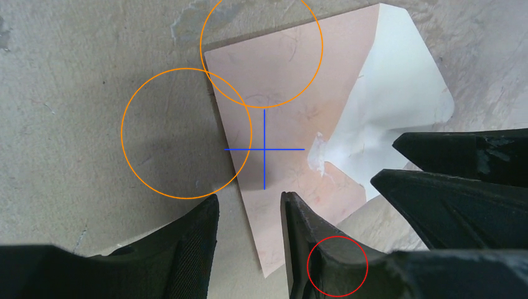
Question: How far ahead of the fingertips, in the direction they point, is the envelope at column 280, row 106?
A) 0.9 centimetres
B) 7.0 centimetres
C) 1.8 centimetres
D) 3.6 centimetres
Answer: D

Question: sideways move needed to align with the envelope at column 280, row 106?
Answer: 1.5 centimetres right

